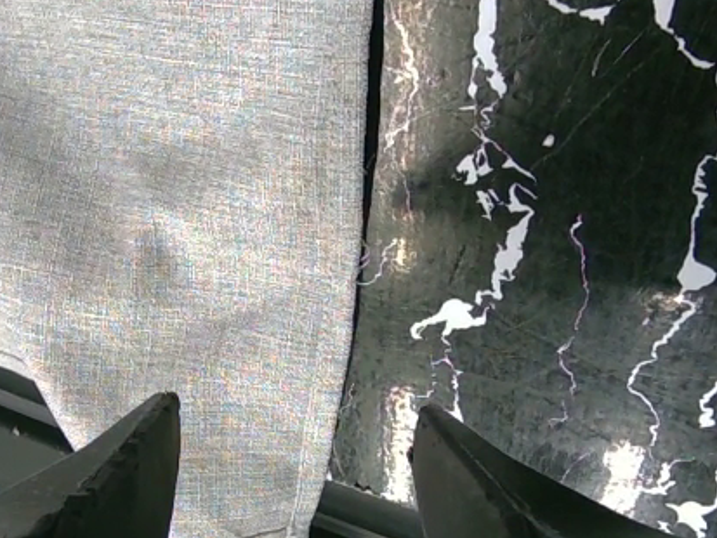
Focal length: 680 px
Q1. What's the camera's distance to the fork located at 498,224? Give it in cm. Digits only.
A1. Fork not visible.

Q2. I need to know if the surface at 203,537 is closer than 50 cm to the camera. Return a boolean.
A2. True

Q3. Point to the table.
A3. 603,165

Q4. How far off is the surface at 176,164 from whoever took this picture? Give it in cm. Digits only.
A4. 19.7

